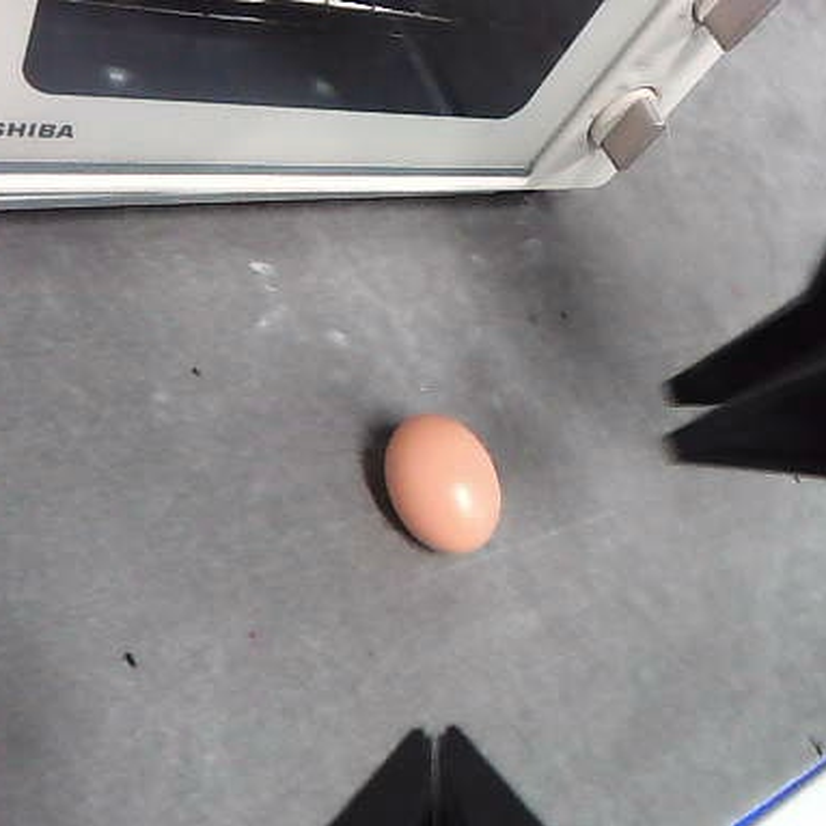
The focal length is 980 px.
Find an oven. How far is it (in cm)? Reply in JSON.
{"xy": [272, 145], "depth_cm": 38.8}
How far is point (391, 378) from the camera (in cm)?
43.4
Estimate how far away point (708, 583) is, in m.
0.481
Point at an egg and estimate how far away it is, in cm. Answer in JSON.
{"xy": [443, 482], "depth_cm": 37.8}
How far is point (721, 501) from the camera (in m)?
0.515
